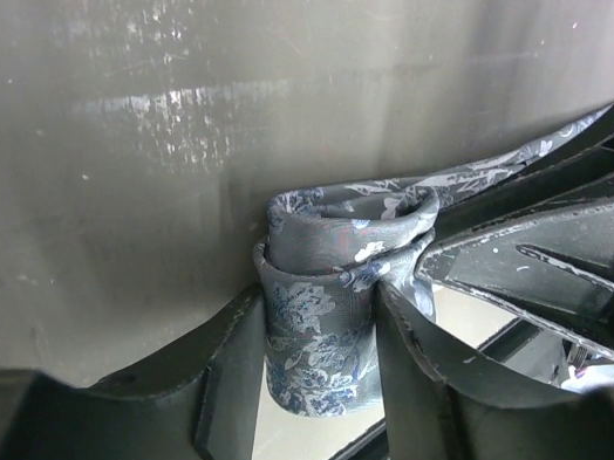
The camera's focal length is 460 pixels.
the surface at (333, 139)–the surface at (34, 115) distance = 8 cm
sensor-to-surface at (411, 100) distance = 17 cm
estimated 3D distance, the surface at (238, 139) to the surface at (298, 0) = 4 cm
